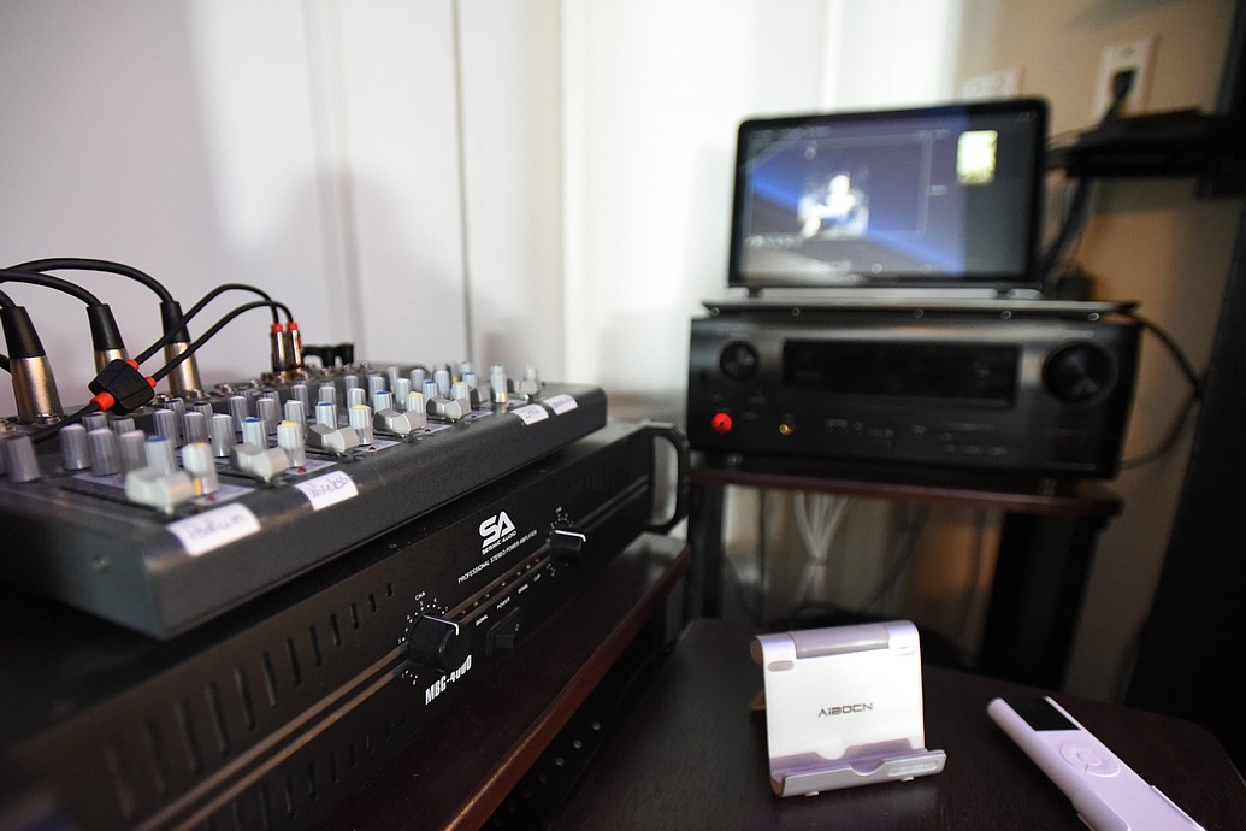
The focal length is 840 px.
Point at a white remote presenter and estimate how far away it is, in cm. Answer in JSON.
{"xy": [1114, 799], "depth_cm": 41.3}
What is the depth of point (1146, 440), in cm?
92.8
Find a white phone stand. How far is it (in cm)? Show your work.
Location: (844, 707)
Edge pixels: (795, 631), (891, 779)
Span in pixels = sqrt((891 - 795)^2 + (779 - 631)^2) = 176 px
Real span: about 9.4 cm
Distance from the camera = focal length * real span / span in pixels = 840 * 9.4 / 176 = 44.9 cm
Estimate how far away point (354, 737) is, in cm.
35.6
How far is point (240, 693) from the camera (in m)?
0.307
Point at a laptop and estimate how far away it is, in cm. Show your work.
Location: (892, 200)
Edge pixels: (734, 211), (1039, 189)
Span in pixels = sqrt((1039 - 734)^2 + (211 - 189)^2) = 306 px
Real span: about 27.1 cm
Distance from the camera = focal length * real span / span in pixels = 840 * 27.1 / 306 = 74.4 cm
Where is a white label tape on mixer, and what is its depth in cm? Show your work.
Location: (214, 529)
Edge pixels: (177, 537), (257, 518)
Span in pixels = sqrt((257 - 177)^2 + (537 - 518)^2) = 82 px
Real span: about 2.9 cm
Distance from the camera = focal length * real span / span in pixels = 840 * 2.9 / 82 = 29.7 cm
